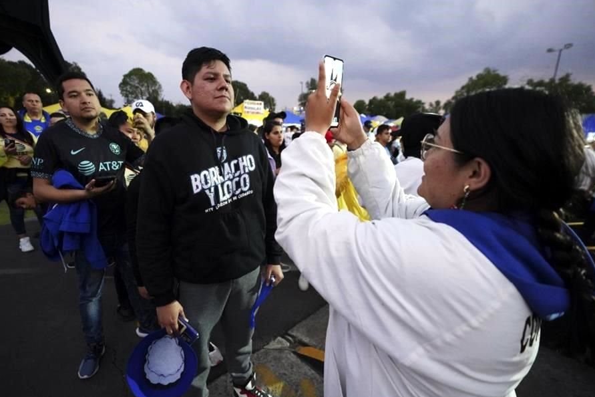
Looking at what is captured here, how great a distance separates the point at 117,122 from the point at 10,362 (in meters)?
2.42

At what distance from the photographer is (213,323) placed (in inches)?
71.2

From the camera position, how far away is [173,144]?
157 cm

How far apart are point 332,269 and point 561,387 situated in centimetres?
275

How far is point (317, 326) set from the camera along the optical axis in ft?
9.74

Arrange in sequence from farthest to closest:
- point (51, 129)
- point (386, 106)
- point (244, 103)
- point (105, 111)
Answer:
1. point (386, 106)
2. point (244, 103)
3. point (105, 111)
4. point (51, 129)

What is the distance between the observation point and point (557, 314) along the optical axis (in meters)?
0.73

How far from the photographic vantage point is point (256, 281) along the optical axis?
196cm

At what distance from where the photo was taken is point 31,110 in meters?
4.95

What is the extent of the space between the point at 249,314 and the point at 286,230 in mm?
1341

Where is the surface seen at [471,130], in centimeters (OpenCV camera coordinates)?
(45, -17, 78)

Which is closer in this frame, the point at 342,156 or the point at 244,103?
the point at 342,156

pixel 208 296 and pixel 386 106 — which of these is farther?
pixel 386 106

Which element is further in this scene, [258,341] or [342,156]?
[258,341]

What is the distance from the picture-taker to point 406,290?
2.25ft

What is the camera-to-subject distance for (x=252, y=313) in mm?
1902

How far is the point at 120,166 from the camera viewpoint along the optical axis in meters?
2.37

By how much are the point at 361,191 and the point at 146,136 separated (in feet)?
10.6

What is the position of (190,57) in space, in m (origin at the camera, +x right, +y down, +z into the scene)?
(-0.62, -0.82, 1.74)

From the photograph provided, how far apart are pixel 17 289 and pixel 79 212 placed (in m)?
2.59

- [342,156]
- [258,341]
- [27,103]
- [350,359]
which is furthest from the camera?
[27,103]

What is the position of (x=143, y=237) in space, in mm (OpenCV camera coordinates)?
(-816, 207, 1565)

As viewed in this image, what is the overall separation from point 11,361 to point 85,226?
4.94ft
